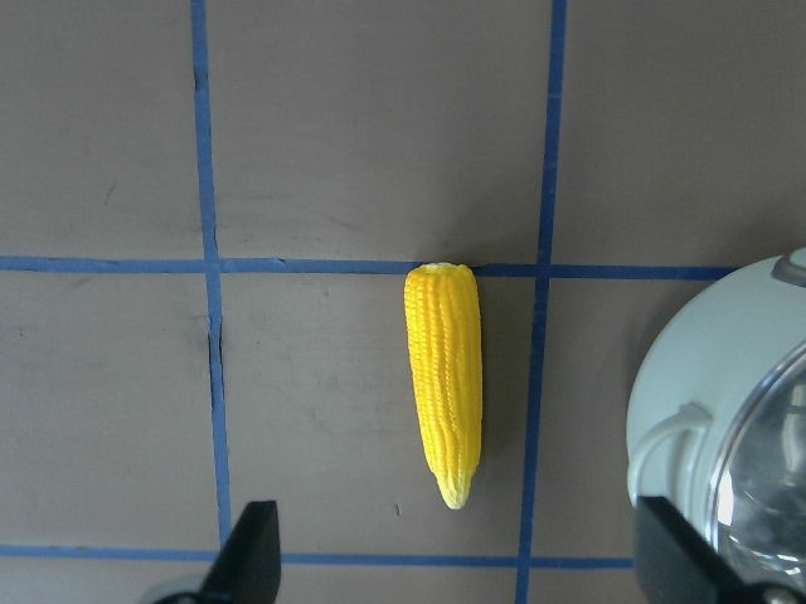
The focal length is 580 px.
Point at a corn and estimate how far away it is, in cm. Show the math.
Position in the image: (443, 321)
Endpoints: (413, 389), (480, 383)
Apparent span = sqrt((480 - 413)**2 + (389 - 383)**2) = 67 px
True span ~ 4.6 cm
Depth = focal length * true span / apparent span = 580 * 4.6 / 67 = 39.8 cm
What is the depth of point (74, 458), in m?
0.456
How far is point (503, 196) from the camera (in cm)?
41.2
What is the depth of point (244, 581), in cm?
11.7
